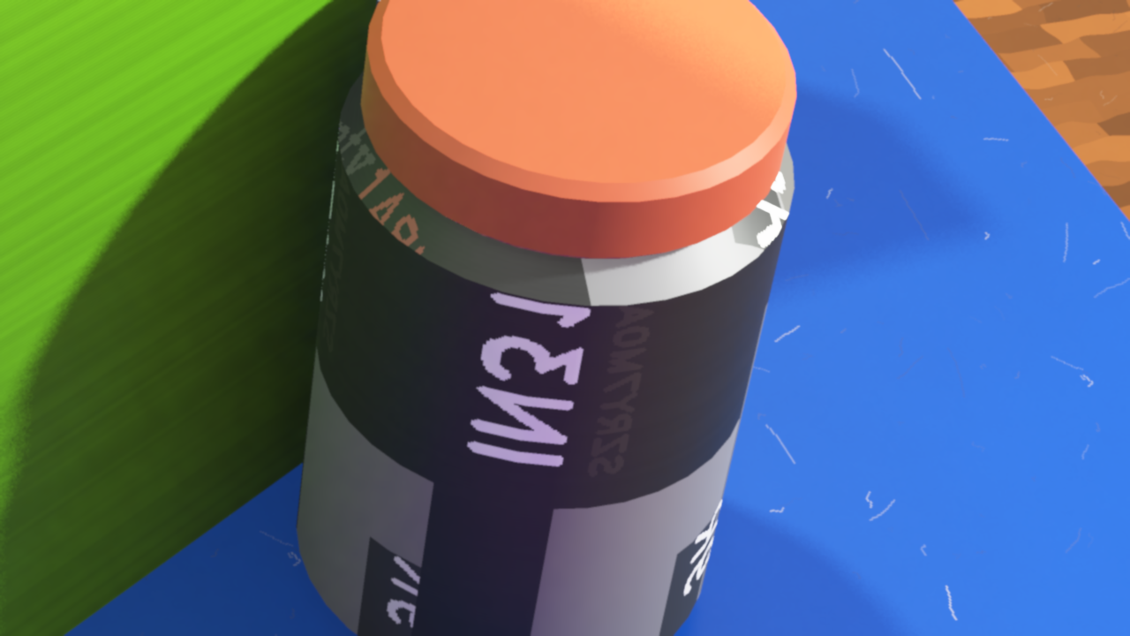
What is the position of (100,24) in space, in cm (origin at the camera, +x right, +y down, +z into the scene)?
(-6.7, -4.2, 46.7)

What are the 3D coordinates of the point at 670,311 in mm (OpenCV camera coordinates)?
(16, -1, 495)

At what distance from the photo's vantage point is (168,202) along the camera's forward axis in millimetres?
507

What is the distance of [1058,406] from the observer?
2.058ft

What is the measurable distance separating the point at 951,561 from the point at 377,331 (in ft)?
0.447

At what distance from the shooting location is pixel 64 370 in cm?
50.8

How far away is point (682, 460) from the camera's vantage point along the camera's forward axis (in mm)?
524

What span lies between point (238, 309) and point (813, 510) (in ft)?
0.394

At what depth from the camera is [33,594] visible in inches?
21.12

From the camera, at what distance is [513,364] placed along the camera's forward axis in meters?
0.498

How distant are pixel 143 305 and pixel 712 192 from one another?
95 mm

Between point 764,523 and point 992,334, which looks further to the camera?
point 992,334

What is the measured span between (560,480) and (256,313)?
66 mm

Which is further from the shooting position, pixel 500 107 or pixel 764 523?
pixel 764 523

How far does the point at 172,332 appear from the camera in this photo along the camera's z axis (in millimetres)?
529

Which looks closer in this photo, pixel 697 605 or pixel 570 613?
pixel 570 613

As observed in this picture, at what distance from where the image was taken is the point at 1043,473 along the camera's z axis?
61.3cm
